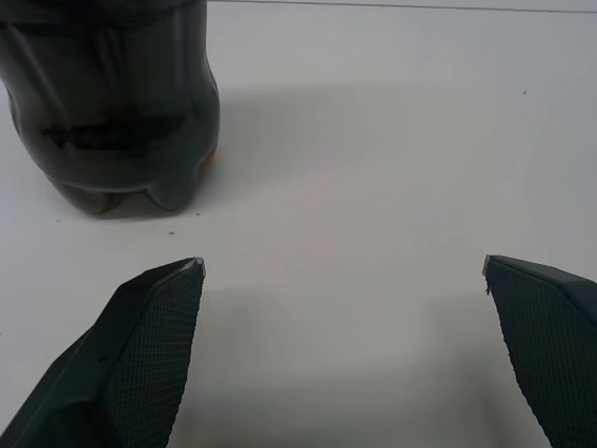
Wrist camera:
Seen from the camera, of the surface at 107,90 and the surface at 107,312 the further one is the surface at 107,90.
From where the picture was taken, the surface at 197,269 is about 9.7 centimetres away.
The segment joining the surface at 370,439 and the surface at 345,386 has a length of 1.3 centimetres.
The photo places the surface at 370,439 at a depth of 9.4 centimetres.
